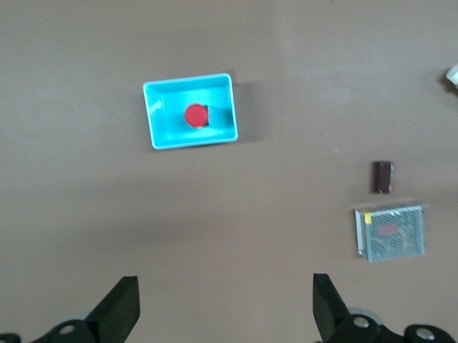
**Question:** How far above or below the gripper's pointing line is the cyan box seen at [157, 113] in the wrist camera image?
**Answer:** The vertical component of the cyan box's offset from the gripper axis, in the wrist image, is 12.9 centimeters up.

**Question:** Identify whether the red button is left or right of the gripper in the image.
**Answer:** In this image, the red button sits on the gripper's left.

**Question:** Along the gripper's forward direction, how far do the fingertips have left to the red button?
**Answer:** Depth-wise, along the approach, the red button lies in front of the fingers by 32.6 centimeters.

**Question:** Is the cyan box located on the left relative to the gripper in this image? Return a boolean.
**Answer:** true

